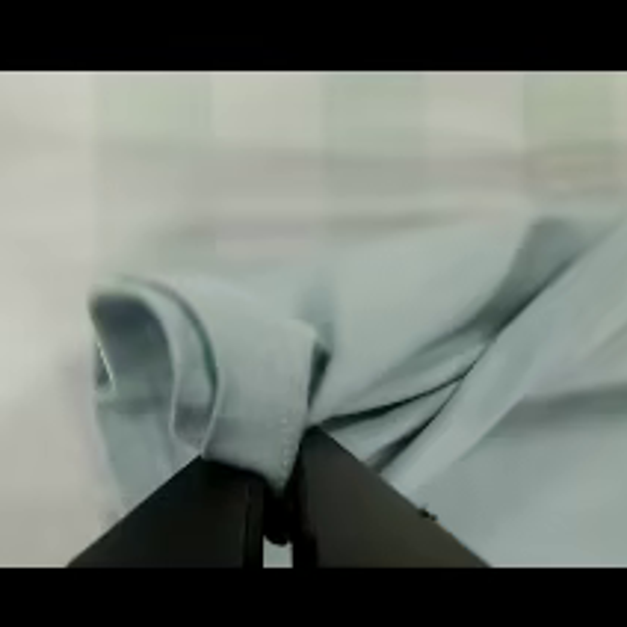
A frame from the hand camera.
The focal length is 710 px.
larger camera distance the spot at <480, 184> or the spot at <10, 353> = the spot at <480, 184>
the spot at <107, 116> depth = 222mm
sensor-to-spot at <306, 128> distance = 237mm
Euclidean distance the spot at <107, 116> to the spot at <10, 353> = 79mm
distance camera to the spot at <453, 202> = 249mm
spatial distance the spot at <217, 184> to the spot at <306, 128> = 36mm
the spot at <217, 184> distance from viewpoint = 230mm
